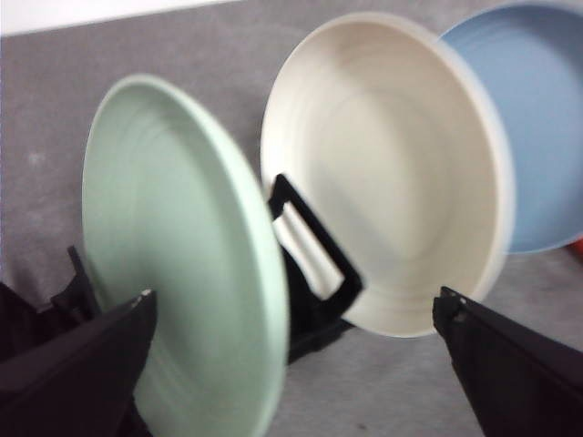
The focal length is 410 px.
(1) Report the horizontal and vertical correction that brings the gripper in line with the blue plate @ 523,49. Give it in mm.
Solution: right by 188mm, then up by 83mm
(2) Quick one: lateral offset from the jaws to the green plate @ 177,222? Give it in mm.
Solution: left by 72mm
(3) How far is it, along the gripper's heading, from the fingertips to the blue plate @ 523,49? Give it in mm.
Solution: around 259mm
